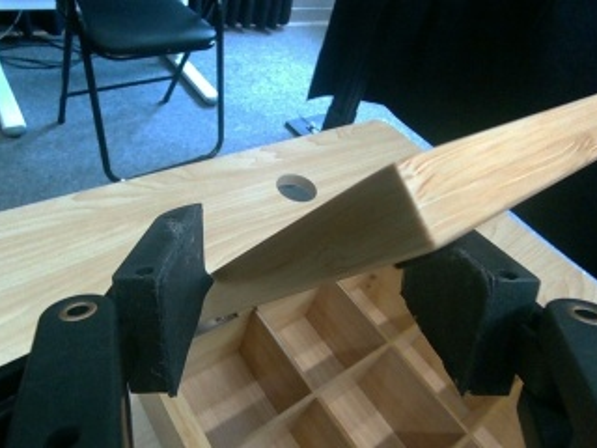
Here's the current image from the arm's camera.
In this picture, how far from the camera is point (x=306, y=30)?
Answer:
about 2.48 m
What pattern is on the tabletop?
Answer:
It has a light streaky grain.
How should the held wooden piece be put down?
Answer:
Slowly, keeping a firm grip
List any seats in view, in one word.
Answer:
Chair
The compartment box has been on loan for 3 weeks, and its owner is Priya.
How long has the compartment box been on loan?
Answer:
3 weeks
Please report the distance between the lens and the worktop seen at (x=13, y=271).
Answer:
about 0.32 m
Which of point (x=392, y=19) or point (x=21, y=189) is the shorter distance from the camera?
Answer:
point (x=21, y=189)
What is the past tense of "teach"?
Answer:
Taught
